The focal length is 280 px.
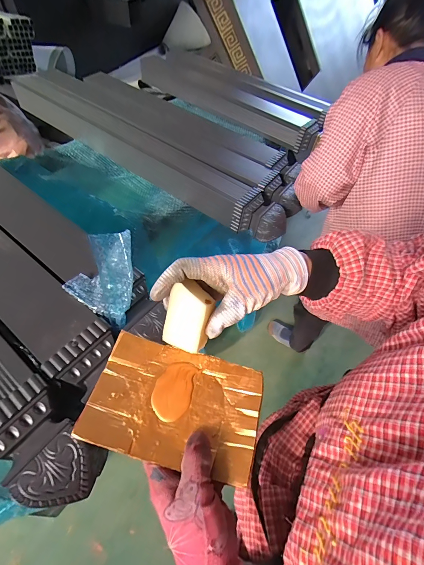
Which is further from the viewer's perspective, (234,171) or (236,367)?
(234,171)

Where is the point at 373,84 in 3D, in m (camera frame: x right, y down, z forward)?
(0.352, -0.432, 0.610)

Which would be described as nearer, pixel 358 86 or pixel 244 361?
pixel 358 86

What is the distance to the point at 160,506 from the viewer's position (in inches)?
9.16

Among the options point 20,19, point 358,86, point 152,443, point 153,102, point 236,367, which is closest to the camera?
point 152,443

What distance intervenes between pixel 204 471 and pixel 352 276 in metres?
0.238

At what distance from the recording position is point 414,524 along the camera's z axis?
140 millimetres

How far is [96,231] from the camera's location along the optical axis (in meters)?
0.761

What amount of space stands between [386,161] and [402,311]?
0.473 meters

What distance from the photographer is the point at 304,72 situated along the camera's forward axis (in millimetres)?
2149

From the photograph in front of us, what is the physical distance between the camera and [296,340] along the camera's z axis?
49.89 inches

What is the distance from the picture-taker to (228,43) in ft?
4.861

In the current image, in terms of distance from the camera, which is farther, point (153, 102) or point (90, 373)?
point (153, 102)

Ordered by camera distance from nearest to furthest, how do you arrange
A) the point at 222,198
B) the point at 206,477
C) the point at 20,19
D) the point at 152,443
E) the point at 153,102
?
the point at 206,477, the point at 152,443, the point at 222,198, the point at 153,102, the point at 20,19

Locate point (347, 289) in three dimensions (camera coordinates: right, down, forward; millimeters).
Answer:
(150, 8, 311)

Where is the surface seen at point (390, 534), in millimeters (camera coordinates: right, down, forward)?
(94, 133, 147)

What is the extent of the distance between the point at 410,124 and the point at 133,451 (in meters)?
0.774

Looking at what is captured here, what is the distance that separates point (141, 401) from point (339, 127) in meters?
0.715

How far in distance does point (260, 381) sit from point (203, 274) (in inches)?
5.10

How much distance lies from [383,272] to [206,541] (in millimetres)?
302

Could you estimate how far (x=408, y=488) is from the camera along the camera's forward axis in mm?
160

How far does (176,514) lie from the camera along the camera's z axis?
0.223 metres

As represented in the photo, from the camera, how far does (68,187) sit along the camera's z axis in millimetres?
874
